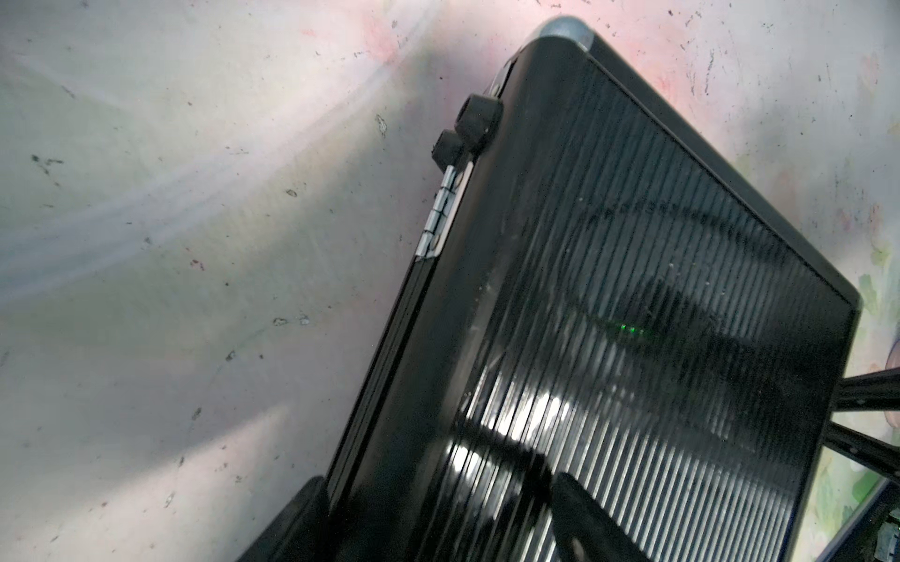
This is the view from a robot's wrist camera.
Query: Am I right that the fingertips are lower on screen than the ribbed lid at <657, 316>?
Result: yes
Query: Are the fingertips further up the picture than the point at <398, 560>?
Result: yes
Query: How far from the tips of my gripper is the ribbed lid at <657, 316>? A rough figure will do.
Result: 3 inches
